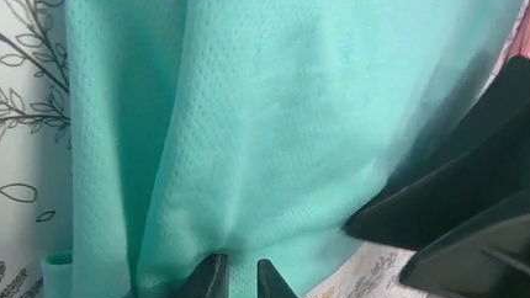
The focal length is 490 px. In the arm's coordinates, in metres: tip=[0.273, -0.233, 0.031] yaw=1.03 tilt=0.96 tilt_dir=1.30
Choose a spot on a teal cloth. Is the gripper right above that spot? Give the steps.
Teal cloth: at (265, 57)
Where the gripper would land: (233, 265)
Offset right in the image: about 0.006 m
Offset up in the image: about 0.066 m
Image right, in the arm's axes = (cos(yaw), sin(yaw)) = (cos(1.03), sin(1.03)) = (0.515, 0.857)
Image up, in the arm's axes = (-sin(yaw), cos(yaw)) = (-0.857, 0.515)
Move = offset right * image right + offset up * image up = 0.006 * (0.515, 0.857) + 0.066 * (-0.857, 0.515) = (-0.053, 0.039) m
Goal = tip + move = (0.273, -0.233) + (-0.053, 0.039) = (0.220, -0.194) m
Length of the move = sqrt((-0.053)^2 + 0.039^2) = 0.066 m
Lined up (within 0.02 m)? 0.066 >= 0.02, so no
